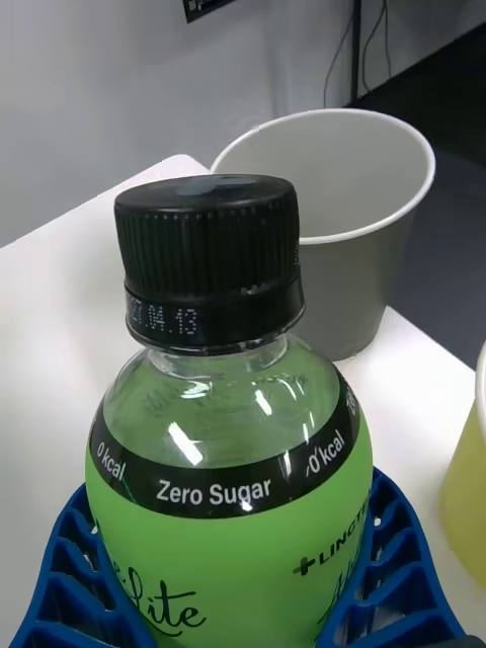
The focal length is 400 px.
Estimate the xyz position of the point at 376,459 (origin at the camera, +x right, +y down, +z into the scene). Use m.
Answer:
(0.148, 0.142, 0.428)

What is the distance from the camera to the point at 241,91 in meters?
1.847

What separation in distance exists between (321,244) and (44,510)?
0.433 m

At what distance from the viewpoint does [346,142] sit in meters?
0.440

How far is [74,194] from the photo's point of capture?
1671mm

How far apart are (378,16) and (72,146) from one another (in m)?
1.728

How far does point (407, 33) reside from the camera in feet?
7.361

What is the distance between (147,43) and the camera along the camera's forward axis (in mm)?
1484

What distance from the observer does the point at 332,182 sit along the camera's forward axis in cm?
47.9

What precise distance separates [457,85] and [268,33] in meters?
1.202

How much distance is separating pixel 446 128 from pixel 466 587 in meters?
2.243

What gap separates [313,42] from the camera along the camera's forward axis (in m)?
1.914

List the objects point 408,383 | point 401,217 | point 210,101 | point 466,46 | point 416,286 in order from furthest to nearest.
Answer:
1. point 466,46
2. point 210,101
3. point 416,286
4. point 408,383
5. point 401,217

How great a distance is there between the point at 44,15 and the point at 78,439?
1429mm

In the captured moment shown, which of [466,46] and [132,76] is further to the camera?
[466,46]

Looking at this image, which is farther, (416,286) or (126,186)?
(416,286)

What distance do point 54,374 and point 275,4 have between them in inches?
74.05

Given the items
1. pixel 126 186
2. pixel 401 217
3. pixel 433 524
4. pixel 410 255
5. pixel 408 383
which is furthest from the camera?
pixel 410 255

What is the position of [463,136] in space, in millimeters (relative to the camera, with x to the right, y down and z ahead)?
(1104, -943, 1936)

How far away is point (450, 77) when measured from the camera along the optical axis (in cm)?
228.9

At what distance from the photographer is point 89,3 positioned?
1311mm

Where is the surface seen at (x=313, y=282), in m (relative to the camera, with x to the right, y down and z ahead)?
(0.067, -0.040, 0.362)

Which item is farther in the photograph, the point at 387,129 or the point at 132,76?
the point at 132,76
